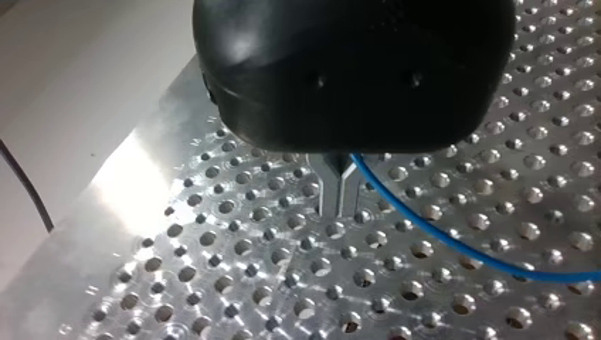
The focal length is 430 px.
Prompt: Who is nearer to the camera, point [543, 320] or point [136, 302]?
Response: In the depth comparison of point [543, 320] and point [136, 302], the closer one is point [543, 320].

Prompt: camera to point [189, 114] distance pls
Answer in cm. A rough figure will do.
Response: In camera coordinates, point [189, 114] has a depth of 28 cm.

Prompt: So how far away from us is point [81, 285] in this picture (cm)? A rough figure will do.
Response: Point [81, 285] sits 21 cm from the camera.

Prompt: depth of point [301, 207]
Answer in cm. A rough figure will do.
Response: Judging by eye, point [301, 207] is 22 cm from the camera.

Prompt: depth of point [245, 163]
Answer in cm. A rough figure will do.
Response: In camera coordinates, point [245, 163] has a depth of 24 cm.

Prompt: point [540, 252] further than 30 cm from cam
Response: no

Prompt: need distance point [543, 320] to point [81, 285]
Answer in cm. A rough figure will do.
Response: The 3D distance between point [543, 320] and point [81, 285] comes to 20 cm.

